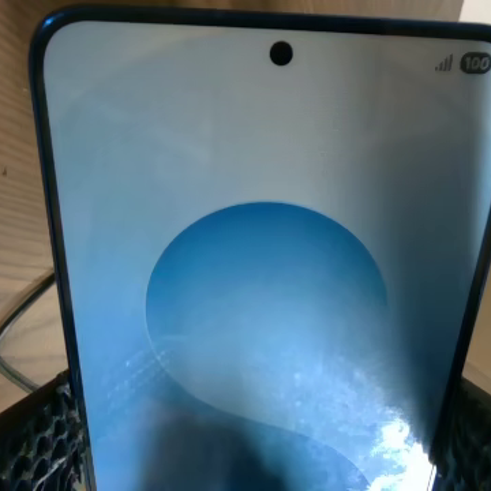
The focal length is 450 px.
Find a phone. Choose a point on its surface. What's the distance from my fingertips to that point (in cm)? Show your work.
Where the fingertips would meet: pixel (259, 402), depth ≈ 9.5 cm
Phone: pixel (280, 149), depth ≈ 7.1 cm
Forward = object depth − fingertip depth = 7.1 − 9.5 = -2.4 cm
Right of the fingertips ≈ 0.4 cm
Down from the fingertips ≈ -4.9 cm
Distance = √(forward² + right² + down²) = √((-2.4)² + 0.4² + (-4.9)²) = 5.5 cm
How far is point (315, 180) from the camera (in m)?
0.072
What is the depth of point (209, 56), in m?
0.066
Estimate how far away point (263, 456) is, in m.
0.089
